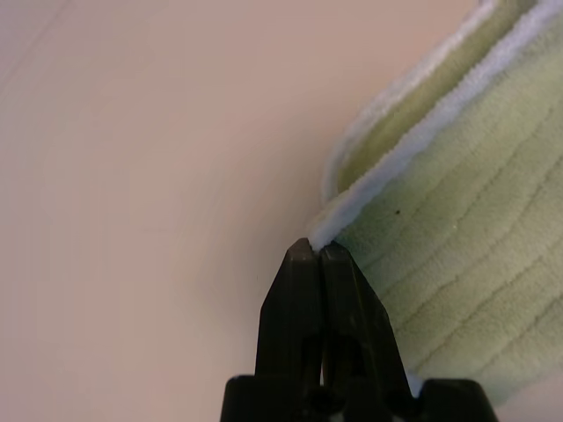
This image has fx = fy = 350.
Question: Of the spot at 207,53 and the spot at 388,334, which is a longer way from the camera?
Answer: The spot at 207,53

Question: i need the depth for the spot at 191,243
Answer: 0.207 m

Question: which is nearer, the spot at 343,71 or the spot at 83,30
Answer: The spot at 343,71

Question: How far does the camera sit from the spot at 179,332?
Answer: 0.201 m

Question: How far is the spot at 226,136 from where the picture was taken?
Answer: 0.209 m

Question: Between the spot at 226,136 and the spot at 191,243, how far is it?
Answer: 0.067 m

